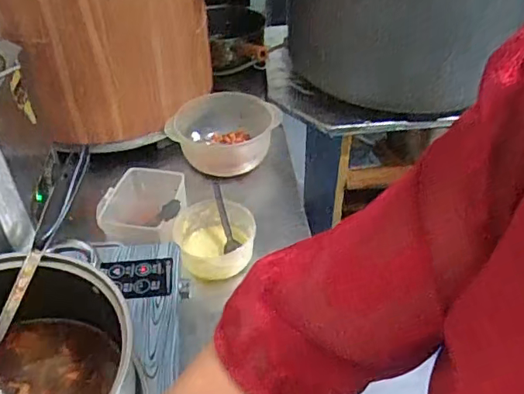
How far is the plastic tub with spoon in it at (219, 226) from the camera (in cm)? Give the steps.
Endpoints: (214, 183), (214, 280)
Real span ~ 13.4 cm
Span in pixels = 280 - 183 = 97 px
Focal length ~ 520 px
Distance from the camera = focal length * real span / span in pixels = 520 * 13.4 / 97 = 71.8 cm
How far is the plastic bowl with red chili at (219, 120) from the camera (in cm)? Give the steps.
Endpoints: (165, 123), (279, 123)
Real span ~ 19.6 cm
Span in pixels = 279 - 165 = 114 px
Distance from the camera = focal length * real span / span in pixels = 520 * 19.6 / 114 = 89.4 cm
